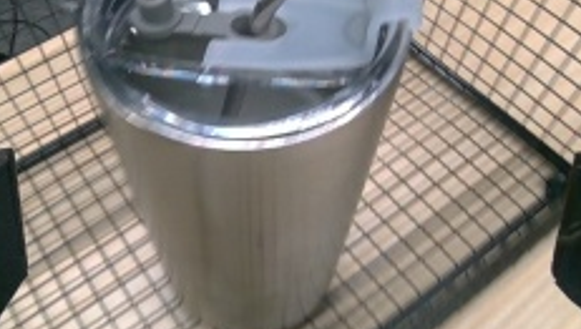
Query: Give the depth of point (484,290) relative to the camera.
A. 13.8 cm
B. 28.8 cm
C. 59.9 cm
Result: B. 28.8 cm
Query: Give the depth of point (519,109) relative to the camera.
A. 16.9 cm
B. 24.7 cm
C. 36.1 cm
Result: C. 36.1 cm
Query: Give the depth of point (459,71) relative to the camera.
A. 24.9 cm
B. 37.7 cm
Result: B. 37.7 cm
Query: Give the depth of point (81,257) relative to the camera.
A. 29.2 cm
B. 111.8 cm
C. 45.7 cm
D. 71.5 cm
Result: A. 29.2 cm
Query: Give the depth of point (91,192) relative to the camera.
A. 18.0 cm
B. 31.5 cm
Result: B. 31.5 cm
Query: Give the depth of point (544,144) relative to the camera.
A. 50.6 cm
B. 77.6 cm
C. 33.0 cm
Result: C. 33.0 cm
